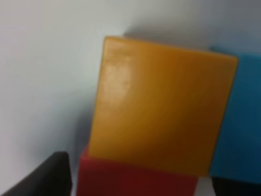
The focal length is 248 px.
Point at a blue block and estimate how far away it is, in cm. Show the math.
Location: (241, 122)
Endpoints: (234, 179), (253, 55)
Apparent span = √((253 − 234)² + (179 − 55)²) = 125 px
True span ≈ 4.2 cm
Depth = focal length × true span ÷ apparent span = 248 × 4.2 ÷ 125 = 8.3 cm
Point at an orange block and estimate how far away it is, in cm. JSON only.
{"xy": [161, 106], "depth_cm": 8.1}
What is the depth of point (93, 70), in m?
0.12
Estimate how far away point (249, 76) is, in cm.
7.8
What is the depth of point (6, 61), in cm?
12.3
